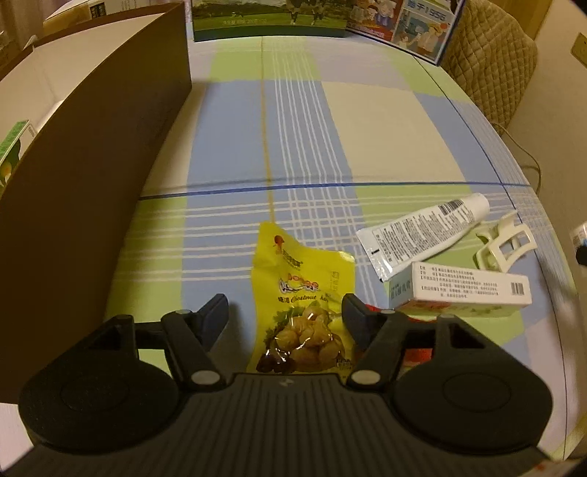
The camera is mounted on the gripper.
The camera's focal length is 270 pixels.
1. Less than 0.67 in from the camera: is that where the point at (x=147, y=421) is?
no
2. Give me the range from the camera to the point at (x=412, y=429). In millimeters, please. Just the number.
41
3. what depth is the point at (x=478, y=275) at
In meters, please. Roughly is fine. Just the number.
0.15
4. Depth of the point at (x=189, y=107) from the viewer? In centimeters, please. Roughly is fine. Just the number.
26
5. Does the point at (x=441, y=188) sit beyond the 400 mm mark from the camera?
no
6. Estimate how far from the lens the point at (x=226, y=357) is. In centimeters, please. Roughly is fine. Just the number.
15
